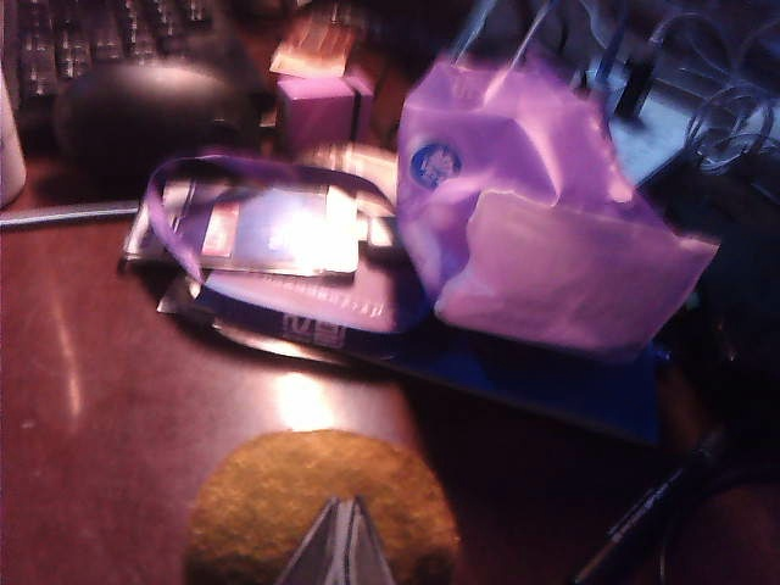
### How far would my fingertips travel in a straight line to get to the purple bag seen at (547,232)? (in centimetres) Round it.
12 cm

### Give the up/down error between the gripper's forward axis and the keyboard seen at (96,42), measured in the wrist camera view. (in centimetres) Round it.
3 cm up

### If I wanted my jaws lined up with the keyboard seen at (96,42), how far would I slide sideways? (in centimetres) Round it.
18 cm left

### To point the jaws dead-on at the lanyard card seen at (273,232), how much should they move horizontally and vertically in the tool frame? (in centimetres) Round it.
6 cm left, 4 cm down

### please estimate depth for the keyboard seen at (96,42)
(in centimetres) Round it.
35 cm

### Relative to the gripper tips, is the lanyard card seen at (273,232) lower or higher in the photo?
higher

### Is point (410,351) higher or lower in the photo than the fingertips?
higher

